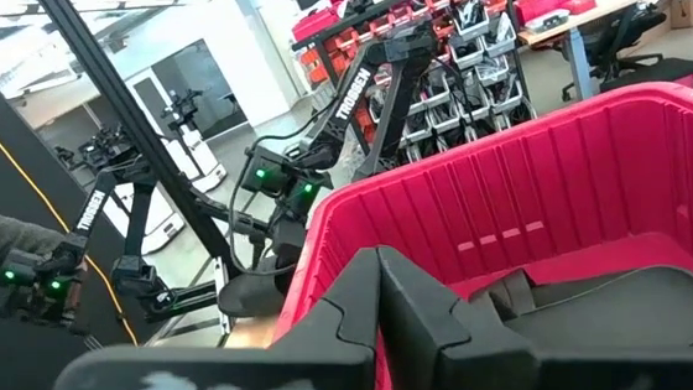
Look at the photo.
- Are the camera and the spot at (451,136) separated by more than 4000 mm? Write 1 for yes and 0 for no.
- 0
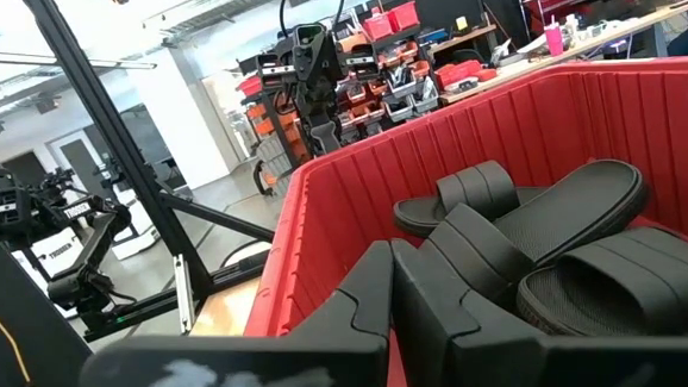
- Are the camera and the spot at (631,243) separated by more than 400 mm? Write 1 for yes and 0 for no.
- 0
